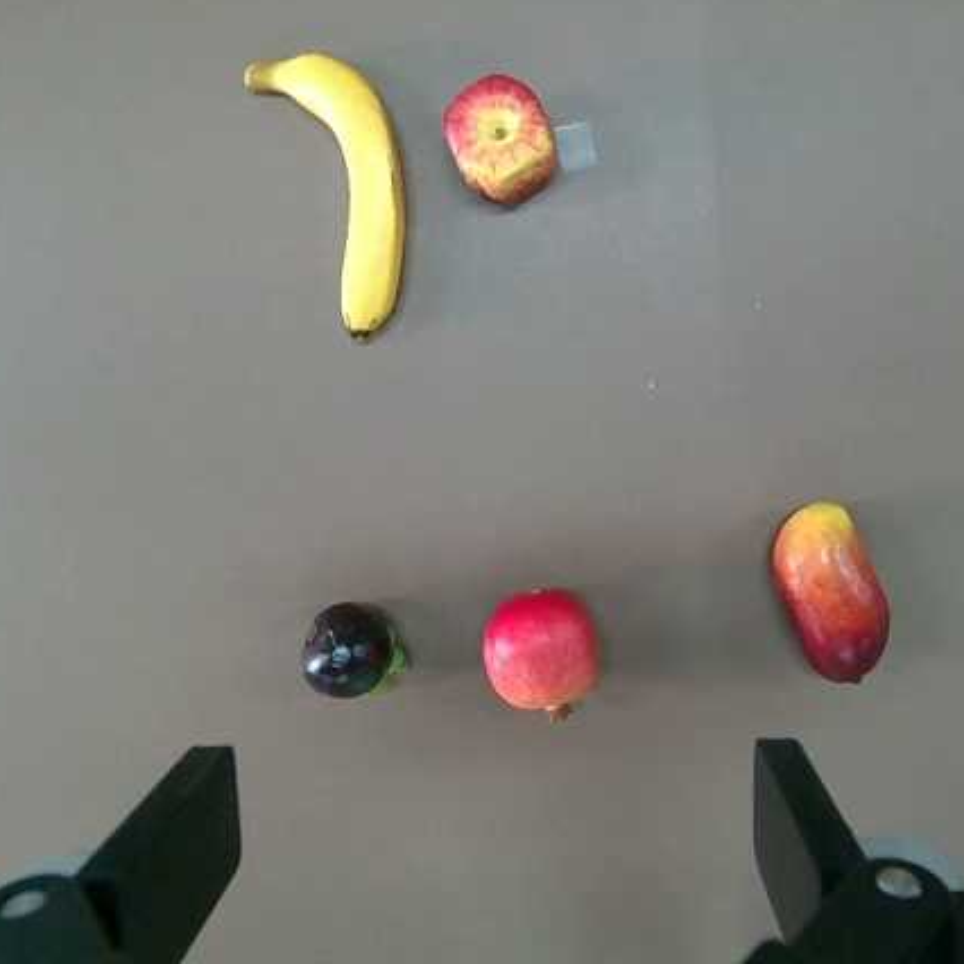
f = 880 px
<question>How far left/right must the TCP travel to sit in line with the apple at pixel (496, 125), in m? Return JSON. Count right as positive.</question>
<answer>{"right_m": -0.026}</answer>
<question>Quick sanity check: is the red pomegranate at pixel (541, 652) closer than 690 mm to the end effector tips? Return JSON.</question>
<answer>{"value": true}</answer>
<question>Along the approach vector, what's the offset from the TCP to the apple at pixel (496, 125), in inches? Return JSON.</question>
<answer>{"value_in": 15.0}</answer>
